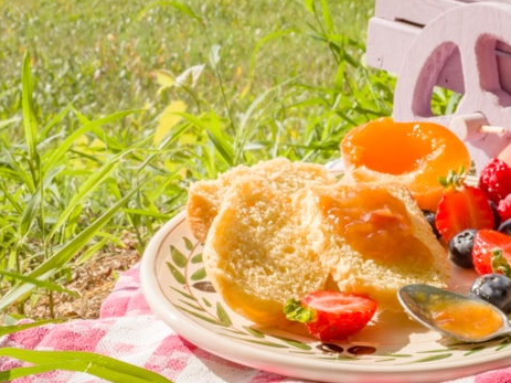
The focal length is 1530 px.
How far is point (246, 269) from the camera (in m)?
0.63
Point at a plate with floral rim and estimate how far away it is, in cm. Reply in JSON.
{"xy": [369, 346], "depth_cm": 61.5}
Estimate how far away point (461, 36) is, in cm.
86.8
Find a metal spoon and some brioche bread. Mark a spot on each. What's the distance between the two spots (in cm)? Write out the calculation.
Metal spoon: pixel (496, 325), depth: about 61.1 cm
Brioche bread: pixel (309, 237), depth: about 64.7 cm
Gap in the image plane: about 8.3 cm
Depth gap = 64.7 - 61.1 = 3.6 cm
Total distance = sqrt(gap in the image plane^2 + depth gap^2) = sqrt(8.3^2 + 3.6^2) = 9.0 cm
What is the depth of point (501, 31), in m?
0.84
